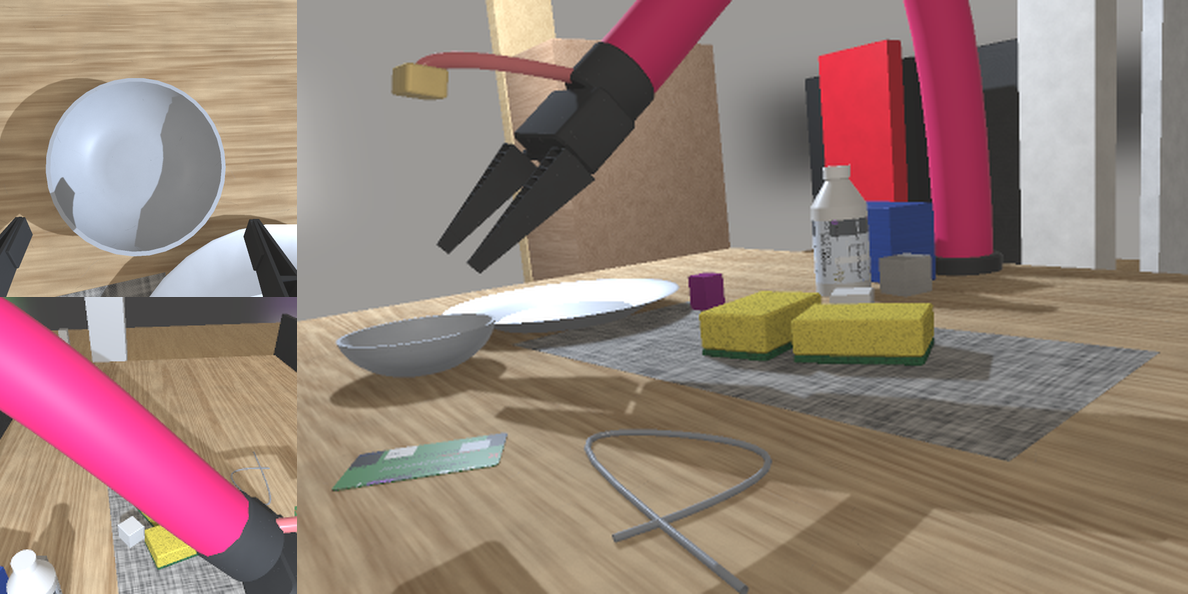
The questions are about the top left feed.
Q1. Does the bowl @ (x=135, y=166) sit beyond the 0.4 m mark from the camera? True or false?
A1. false

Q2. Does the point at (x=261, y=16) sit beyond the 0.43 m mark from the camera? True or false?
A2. false

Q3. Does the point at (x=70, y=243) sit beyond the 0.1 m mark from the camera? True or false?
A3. true

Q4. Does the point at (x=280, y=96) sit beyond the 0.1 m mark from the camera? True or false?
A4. true

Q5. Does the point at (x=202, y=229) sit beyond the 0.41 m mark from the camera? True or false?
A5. false

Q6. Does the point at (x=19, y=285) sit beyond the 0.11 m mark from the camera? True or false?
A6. true

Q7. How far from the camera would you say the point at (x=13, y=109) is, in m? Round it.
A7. 0.23 m

